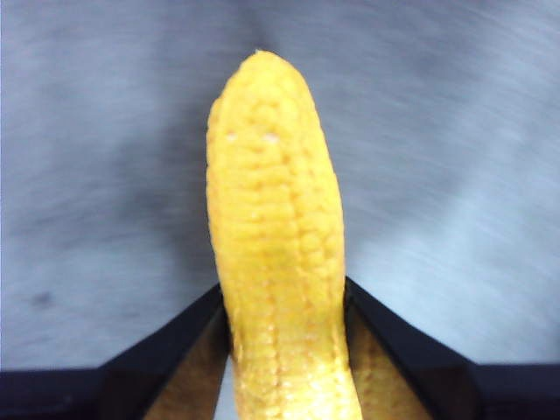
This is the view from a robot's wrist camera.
The surface at column 494, row 183 — depth? No need to be exact.
Answer:
The depth is 17 cm.
Which has the larger depth value, the surface at column 219, row 87 or the surface at column 273, row 311?
Answer:
The surface at column 219, row 87 is deeper.
Depth estimate for the surface at column 169, row 274, please. No need to be exact.
Answer:
14 cm or so.
Tell me the distance between the camera and the surface at column 93, row 220. No need to be exact.
Answer:
It's roughly 13 cm from the lens.
Which of these two is further from the camera: the surface at column 199, row 380, the surface at column 151, row 244?
Answer:
The surface at column 151, row 244 is further.
Taking depth into account, what's the distance between the surface at column 494, row 183 and the surface at column 199, row 380? No need to be exact.
Answer:
Best guess: 14 cm.
